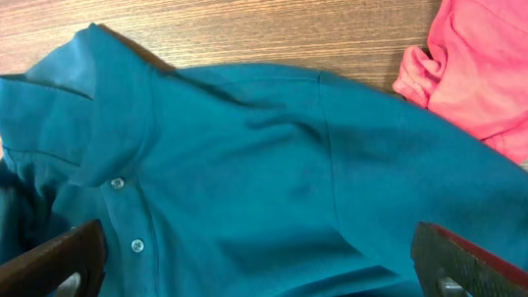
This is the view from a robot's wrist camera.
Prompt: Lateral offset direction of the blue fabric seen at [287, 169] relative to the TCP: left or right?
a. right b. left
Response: a

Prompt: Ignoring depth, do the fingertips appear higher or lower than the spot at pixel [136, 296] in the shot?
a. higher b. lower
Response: a

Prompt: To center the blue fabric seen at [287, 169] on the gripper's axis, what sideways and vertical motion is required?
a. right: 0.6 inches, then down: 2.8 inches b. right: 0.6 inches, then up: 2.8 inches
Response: a

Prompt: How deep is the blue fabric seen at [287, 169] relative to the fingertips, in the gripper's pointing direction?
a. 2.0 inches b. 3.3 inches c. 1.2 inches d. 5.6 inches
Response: d

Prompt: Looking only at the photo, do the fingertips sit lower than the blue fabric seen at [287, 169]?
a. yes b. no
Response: a

